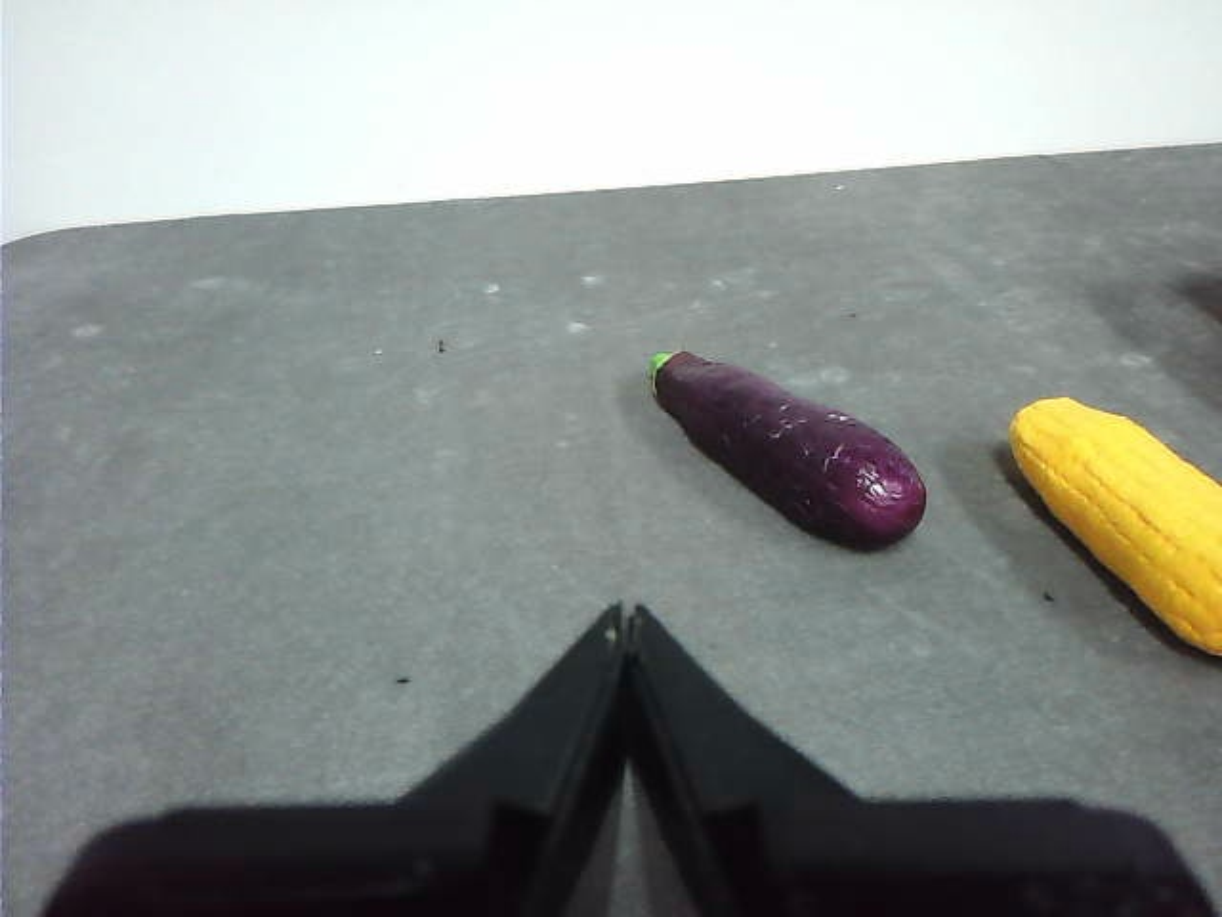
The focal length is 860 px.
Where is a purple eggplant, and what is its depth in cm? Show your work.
Pixel: (793, 449)
Edge pixels: (758, 495), (806, 399)
Size in pixels = √((806 − 758)² + (495 − 399)²) = 107 px
Physical size ≈ 4.2 cm
Distance = focal length × physical size ÷ size in pixels = 860 × 4.2 ÷ 107 = 33.8 cm
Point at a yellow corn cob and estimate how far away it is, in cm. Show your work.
Pixel: (1127, 512)
Edge pixels: (1094, 558), (1187, 462)
Size in pixels = √((1187 − 1094)² + (558 − 462)²) = 134 px
Physical size ≈ 4.4 cm
Distance = focal length × physical size ÷ size in pixels = 860 × 4.4 ÷ 134 = 28.2 cm
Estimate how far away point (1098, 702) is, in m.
0.260
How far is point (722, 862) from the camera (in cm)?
6.8
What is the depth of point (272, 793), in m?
0.241
